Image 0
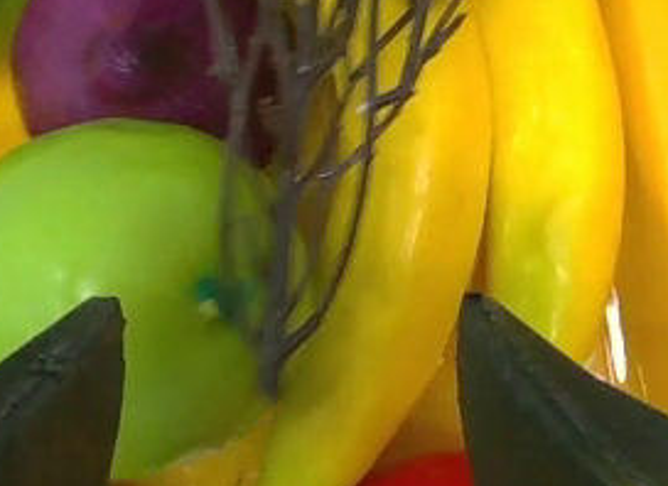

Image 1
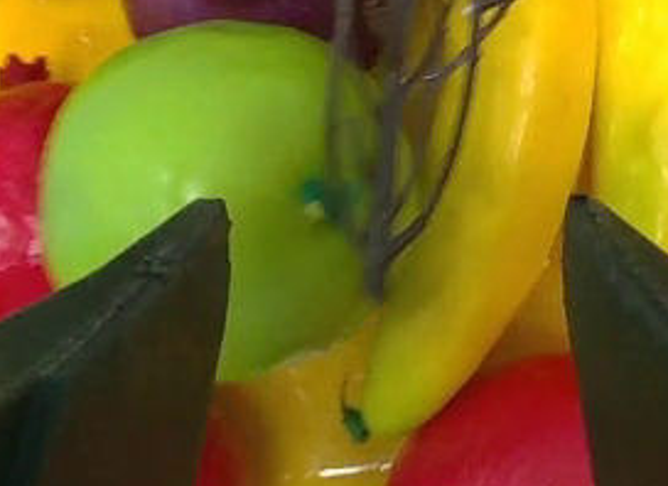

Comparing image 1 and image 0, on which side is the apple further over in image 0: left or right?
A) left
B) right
A) left
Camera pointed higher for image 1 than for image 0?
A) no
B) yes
A) no
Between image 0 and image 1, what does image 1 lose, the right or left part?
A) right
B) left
A) right
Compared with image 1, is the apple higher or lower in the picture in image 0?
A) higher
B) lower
B) lower
